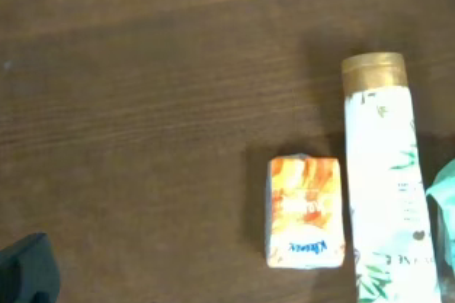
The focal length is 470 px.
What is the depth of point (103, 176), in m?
0.367
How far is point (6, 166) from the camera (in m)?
0.368
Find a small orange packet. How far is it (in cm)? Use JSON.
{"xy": [307, 244], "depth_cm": 33.3}
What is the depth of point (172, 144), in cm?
37.4
